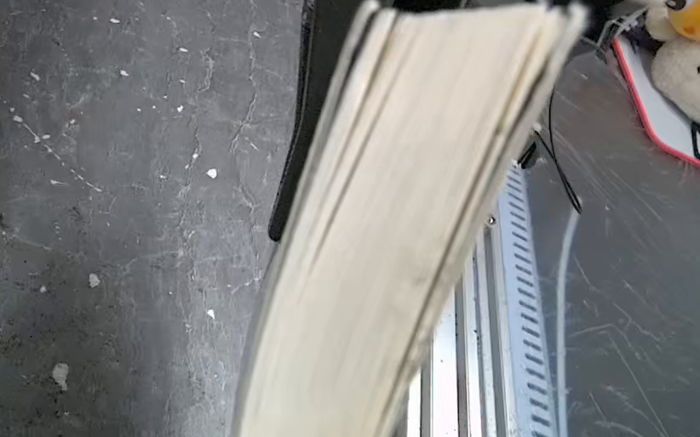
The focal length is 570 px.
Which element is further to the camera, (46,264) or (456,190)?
(46,264)

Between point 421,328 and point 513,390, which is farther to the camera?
point 513,390

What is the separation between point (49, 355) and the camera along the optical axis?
0.289m

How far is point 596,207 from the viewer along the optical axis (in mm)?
631

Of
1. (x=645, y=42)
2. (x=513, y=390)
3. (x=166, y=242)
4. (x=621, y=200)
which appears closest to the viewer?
(x=166, y=242)

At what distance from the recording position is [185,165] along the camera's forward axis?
388 millimetres

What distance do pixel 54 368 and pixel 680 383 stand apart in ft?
1.683

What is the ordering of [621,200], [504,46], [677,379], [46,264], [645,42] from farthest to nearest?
[645,42]
[621,200]
[677,379]
[46,264]
[504,46]

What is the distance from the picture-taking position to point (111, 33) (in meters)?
0.409

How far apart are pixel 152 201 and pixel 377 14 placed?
0.332m

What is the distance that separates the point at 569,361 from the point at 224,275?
292mm

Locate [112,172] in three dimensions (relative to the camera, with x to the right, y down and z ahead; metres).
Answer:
(-0.155, -0.029, 0.356)

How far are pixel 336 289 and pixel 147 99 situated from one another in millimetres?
377

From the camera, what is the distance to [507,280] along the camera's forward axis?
1.650 feet

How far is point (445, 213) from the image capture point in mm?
61

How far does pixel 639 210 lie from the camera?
674 mm

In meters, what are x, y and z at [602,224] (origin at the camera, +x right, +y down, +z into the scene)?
(0.250, 0.001, 0.618)

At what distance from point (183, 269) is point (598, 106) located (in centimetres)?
59.9

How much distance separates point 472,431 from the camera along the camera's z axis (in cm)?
41.2

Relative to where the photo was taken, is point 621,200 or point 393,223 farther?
point 621,200

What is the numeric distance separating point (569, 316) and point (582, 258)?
0.073 m

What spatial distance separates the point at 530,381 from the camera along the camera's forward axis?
0.461 meters

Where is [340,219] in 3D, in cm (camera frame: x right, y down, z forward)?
(-0.1, 0.0, 6.1)
